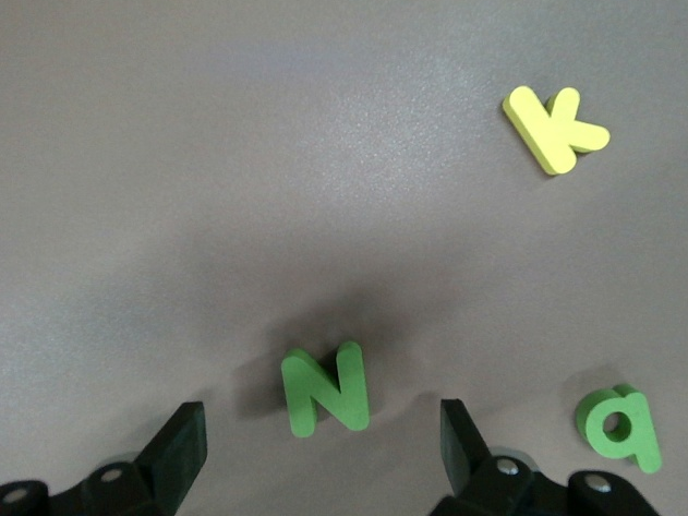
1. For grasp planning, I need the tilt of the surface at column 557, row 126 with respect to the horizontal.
1 deg.
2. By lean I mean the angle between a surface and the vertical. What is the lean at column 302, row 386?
87 deg.
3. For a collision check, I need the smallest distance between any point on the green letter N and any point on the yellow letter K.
8.9 cm.
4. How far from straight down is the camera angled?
7 deg.
